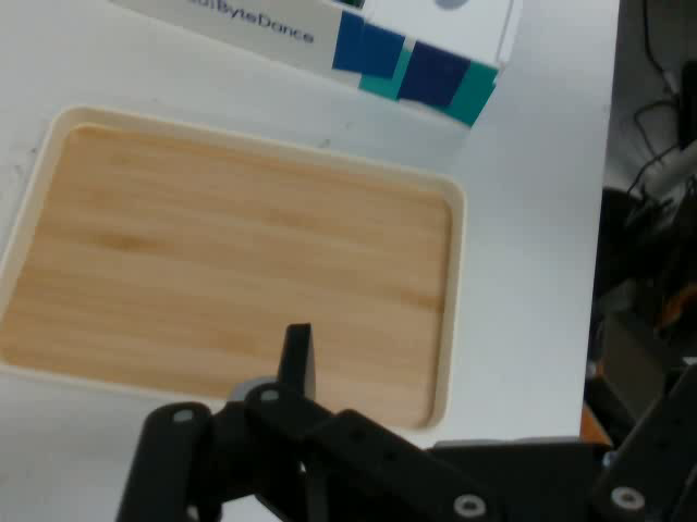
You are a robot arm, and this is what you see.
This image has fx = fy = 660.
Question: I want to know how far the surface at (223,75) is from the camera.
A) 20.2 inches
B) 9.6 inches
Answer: A)

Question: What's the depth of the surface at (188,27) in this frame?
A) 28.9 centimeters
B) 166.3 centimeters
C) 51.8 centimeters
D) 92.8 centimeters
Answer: C)

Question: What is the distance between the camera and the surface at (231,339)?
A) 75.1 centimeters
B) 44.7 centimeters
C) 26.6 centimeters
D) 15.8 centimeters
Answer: B)

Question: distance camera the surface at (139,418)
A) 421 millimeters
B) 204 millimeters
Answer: A)

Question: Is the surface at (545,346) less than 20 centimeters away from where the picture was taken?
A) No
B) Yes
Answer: A)

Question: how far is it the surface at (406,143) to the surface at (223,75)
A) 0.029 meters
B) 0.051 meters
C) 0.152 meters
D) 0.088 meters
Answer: C)

